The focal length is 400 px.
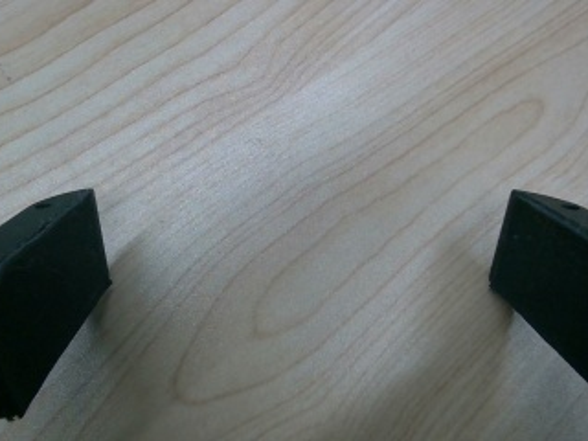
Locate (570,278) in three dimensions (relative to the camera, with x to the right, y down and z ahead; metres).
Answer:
(0.048, 0.010, 0.072)

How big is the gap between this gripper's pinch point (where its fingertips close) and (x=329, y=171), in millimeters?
14

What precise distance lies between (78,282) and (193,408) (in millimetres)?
39

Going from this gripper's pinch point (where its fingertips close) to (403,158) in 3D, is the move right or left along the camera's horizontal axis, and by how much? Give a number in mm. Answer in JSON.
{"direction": "right", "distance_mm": 31}

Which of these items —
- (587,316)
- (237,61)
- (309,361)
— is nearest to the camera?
(587,316)

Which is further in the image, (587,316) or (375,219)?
(375,219)

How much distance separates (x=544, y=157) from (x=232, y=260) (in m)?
0.09

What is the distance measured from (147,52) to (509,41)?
0.377 ft

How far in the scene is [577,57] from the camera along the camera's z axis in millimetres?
131

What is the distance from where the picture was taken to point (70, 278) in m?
0.07

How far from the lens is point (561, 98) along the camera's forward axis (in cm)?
12.4

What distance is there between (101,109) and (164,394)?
0.08 metres

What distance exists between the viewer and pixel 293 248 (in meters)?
0.10

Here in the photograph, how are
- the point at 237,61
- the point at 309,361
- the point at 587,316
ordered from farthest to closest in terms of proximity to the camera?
the point at 237,61, the point at 309,361, the point at 587,316

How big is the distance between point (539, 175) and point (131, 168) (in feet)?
0.37

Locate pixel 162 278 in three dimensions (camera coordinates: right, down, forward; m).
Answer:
(-0.032, 0.014, 0.097)

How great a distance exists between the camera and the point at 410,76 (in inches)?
4.85

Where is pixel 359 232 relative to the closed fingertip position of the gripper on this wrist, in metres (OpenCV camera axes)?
(0.018, 0.008, -0.003)

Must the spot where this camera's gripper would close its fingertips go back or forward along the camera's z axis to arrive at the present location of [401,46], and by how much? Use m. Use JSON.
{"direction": "forward", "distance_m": 0.019}

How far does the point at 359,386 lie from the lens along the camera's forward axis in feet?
0.30

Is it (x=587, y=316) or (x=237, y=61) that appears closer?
(x=587, y=316)

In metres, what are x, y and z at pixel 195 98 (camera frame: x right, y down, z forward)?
(-0.029, -0.036, 0.115)

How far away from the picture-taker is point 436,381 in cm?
9.4

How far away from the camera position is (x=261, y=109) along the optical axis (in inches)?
4.54

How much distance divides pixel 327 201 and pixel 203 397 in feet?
0.19

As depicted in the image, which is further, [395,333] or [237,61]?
[237,61]

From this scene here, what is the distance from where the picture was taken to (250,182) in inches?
4.21
